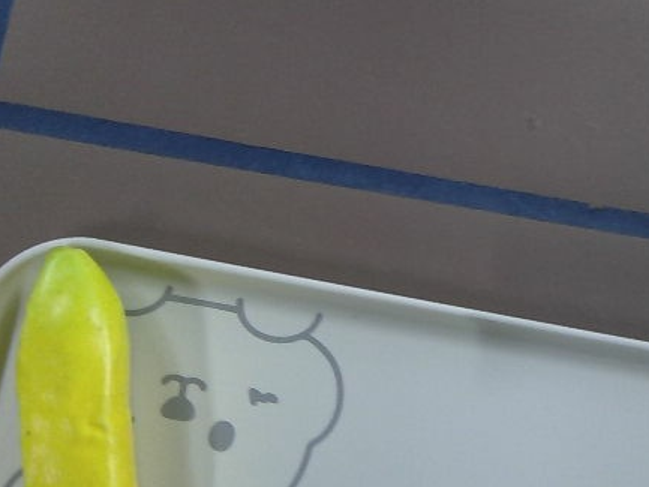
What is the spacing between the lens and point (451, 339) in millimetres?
260

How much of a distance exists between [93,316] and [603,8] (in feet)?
0.737

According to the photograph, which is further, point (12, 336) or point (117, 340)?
point (12, 336)

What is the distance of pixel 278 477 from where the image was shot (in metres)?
0.256

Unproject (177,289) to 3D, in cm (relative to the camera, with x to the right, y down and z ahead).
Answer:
(-5.3, 1.7, 25.8)

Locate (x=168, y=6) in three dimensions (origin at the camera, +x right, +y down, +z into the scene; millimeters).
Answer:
(-59, -90, 265)

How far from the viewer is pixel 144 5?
0.265 metres

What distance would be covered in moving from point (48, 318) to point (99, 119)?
78mm

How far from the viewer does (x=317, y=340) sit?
25.9 cm

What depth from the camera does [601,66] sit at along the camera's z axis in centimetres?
27.0

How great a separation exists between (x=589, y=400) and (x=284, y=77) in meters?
0.169

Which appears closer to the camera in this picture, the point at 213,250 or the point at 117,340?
the point at 117,340

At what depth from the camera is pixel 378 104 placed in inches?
10.48

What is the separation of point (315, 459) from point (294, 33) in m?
0.159

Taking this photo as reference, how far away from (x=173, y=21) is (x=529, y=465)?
0.213 metres

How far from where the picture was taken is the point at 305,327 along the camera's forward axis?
0.259 metres

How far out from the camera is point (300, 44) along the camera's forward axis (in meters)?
0.266

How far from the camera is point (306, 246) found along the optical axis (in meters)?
0.262

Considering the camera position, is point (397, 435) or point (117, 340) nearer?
point (117, 340)

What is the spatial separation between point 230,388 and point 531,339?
4.44 inches

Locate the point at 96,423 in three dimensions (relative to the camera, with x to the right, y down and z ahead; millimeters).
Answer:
(-70, 55, 224)
